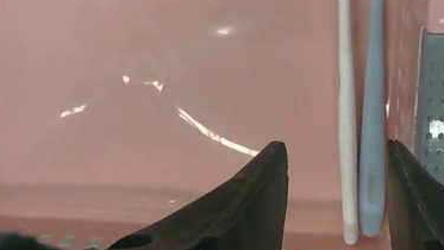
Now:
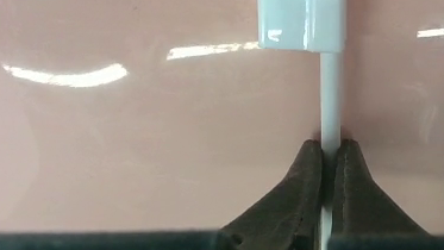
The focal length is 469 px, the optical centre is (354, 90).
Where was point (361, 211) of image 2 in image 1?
on the gripper
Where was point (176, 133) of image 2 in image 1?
[176, 35]
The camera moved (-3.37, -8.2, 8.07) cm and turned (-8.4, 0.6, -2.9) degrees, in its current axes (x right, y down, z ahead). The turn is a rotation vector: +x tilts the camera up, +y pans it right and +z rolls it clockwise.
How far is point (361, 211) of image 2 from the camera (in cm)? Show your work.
Same point in image 1: it moves with the camera, so can't triangulate
Depth ~ 8.9 cm
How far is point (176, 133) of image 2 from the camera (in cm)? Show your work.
Same point in image 1: (176, 35)
Lens distortion: small
With the camera's turn undone = (176, 35) rotated by (8.4, -0.6, 2.9) degrees = (170, -46)
Shift in y = -46 - 133 = -179 px
Pixels from centre = -46 - 90 = -136 px
Depth = (focal length * move down - pixels from centre * move ahead) / shift = (469 * (-8.2) - (-136) * 8.07) / (-179) = (-3845.8 - (-1097.52)) / (-179) = -2748.28 / (-179) = 15.4 cm
